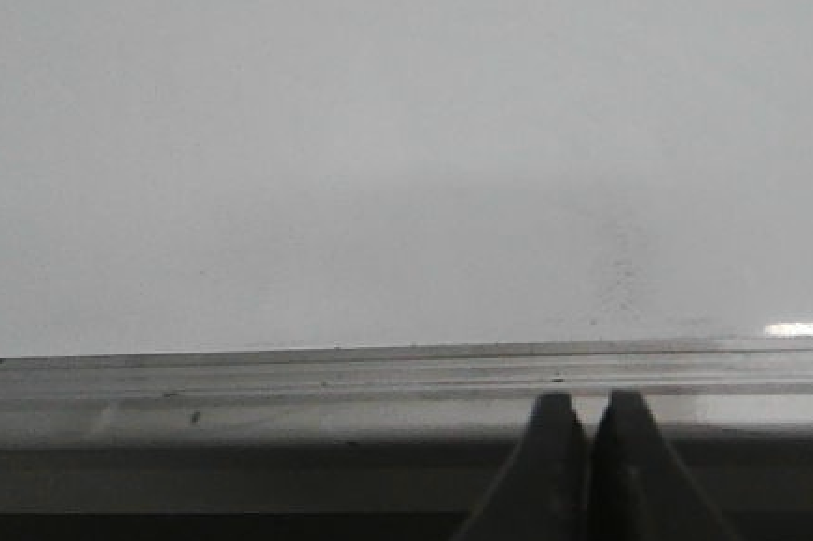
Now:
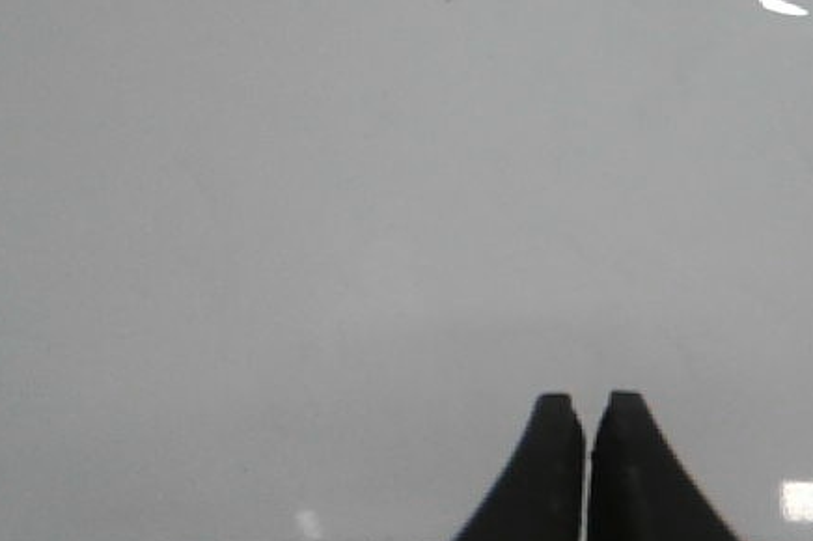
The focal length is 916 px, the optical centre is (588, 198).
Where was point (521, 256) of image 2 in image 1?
[489, 45]
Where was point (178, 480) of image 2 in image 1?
[133, 284]
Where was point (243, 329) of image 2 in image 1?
[191, 127]
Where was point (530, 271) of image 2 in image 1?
[500, 61]
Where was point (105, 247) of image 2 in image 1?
[34, 41]
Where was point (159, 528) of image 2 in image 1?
[117, 333]
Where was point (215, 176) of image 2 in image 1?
out of view
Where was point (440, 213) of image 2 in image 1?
out of view
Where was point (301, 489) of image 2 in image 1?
[263, 292]
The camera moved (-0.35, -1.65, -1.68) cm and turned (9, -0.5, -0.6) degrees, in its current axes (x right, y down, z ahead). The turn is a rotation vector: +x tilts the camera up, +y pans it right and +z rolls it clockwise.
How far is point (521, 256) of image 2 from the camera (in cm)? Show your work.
Match in image 1: (489, 45)
Lens distortion: small
Corrected for the turn = (489, 45) rotated by (-9, 0.5, 0.6) degrees = (499, 189)
Shift in y = 189 - 256 = -67 px
Pixels from centre = 189 - 198 = -9 px
Depth = (focal length * move down - pixels from centre * move ahead) / shift = (916 * (-1.65) - (-9) * (-1.68)) / (-67) = (-1511.4 - 15.12) / (-67) = -1526.52 / (-67) = 22.8 cm
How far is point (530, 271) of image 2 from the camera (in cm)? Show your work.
Match in image 1: (500, 61)
Lens distortion: small
Corrected for the turn = (500, 61) rotated by (-9, 0.5, 0.6) degrees = (510, 205)
Shift in y = 205 - 271 = -66 px
Pixels from centre = 205 - 198 = 7 px
Depth = (focal length * move down - pixels from centre * move ahead) / shift = (916 * (-1.65) - 7 * (-1.68)) / (-66) = (-1511.4 - (-11.76)) / (-66) = -1499.64 / (-66) = 22.7 cm
